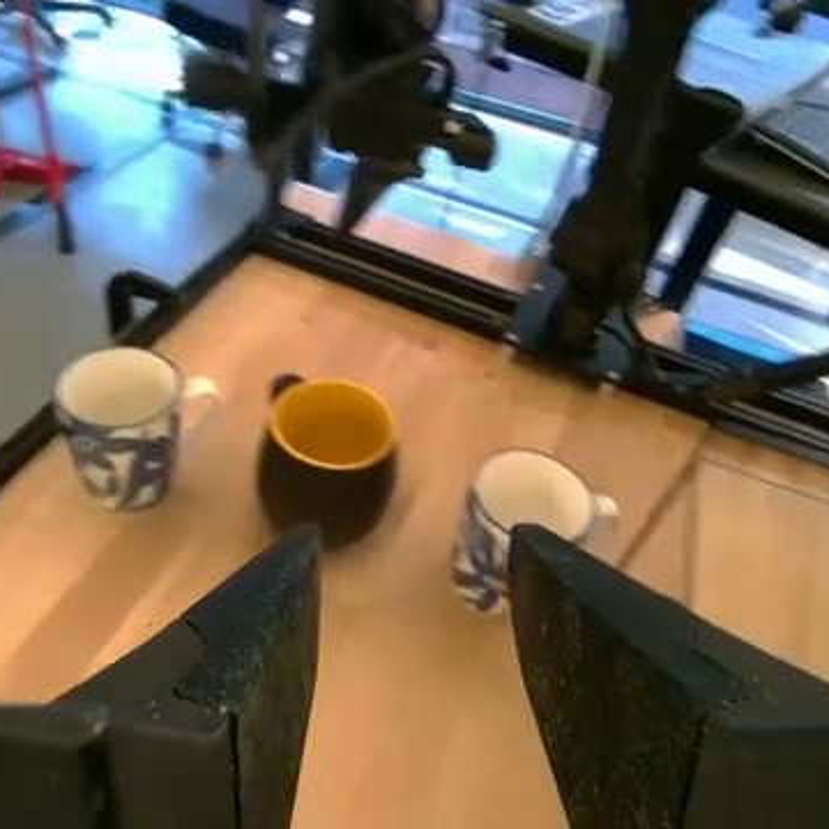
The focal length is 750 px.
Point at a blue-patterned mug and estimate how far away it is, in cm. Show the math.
Position in the image: (123, 390)
Edge pixels: (85, 484), (157, 356)
Apparent size = √((157 - 85)² + (484 - 356)²) = 147 px
Physical size ≈ 10.7 cm
Distance = focal length · physical size / apparent size = 750 · 10.7 / 147 = 54.6 cm
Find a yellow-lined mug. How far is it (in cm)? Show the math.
Position in the image: (302, 487)
Edge pixels: (258, 457), (394, 470)
Apparent size = √((394 - 258)² + (470 - 457)²) = 137 px
Physical size ≈ 9.5 cm
Distance = focal length · physical size / apparent size = 750 · 9.5 / 137 = 52.0 cm
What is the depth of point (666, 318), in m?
0.860
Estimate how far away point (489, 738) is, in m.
0.496
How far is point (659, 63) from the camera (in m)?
0.566
